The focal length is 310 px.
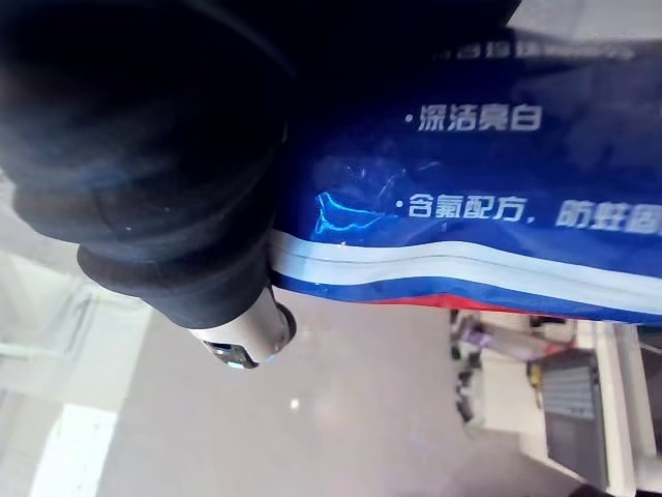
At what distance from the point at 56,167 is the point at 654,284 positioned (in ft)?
0.383

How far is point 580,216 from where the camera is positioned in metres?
0.080

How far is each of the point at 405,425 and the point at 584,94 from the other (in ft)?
3.685

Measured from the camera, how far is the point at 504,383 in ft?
2.928

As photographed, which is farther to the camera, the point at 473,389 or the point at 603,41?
the point at 473,389

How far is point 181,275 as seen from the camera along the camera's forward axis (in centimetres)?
6.3

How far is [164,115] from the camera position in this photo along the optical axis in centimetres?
4.4

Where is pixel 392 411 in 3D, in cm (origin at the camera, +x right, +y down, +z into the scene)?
(23.6, 49.3, 103.0)

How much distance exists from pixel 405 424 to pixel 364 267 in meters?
1.102

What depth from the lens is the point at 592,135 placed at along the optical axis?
0.076 m

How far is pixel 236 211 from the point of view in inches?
2.43

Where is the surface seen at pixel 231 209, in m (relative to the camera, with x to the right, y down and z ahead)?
(-0.017, -0.010, 0.060)

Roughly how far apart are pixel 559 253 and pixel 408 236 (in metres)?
0.039

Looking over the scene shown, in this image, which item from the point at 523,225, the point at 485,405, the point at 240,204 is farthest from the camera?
the point at 485,405

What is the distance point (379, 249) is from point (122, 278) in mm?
60

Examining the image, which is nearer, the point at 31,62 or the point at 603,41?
the point at 31,62

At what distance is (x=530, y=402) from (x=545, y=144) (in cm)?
101.6

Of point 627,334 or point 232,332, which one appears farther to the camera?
point 627,334

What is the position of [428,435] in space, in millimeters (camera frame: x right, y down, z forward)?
(347, 559, 1006)

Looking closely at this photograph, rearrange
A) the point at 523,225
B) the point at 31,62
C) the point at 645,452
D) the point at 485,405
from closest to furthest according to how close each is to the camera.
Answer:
the point at 31,62 → the point at 523,225 → the point at 645,452 → the point at 485,405

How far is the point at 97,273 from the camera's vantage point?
0.209 feet

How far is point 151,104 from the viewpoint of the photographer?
0.041 metres

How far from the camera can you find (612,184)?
7.6cm
